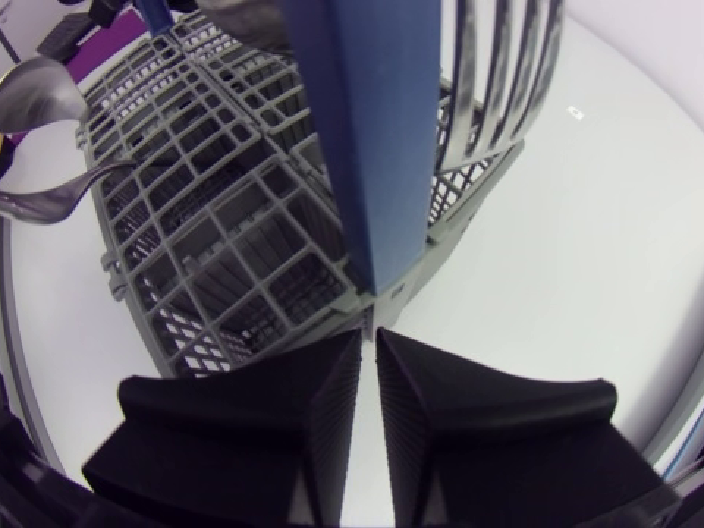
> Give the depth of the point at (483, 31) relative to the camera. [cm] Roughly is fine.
33 cm.
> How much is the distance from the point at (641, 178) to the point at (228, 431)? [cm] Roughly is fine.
39 cm.
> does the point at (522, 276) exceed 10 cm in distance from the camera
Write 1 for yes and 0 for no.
1
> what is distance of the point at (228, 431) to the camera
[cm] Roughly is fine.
4 cm.
